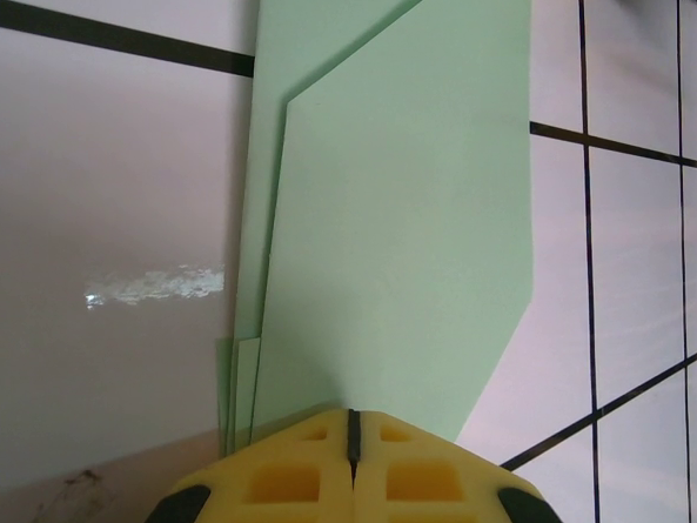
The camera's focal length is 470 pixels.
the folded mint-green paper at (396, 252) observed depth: 11 centimetres
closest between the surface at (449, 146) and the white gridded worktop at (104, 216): the white gridded worktop at (104, 216)
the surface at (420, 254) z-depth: 11 centimetres
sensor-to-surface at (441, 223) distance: 12 centimetres
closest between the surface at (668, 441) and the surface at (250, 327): the surface at (250, 327)
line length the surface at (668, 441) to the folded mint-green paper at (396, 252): 20 centimetres
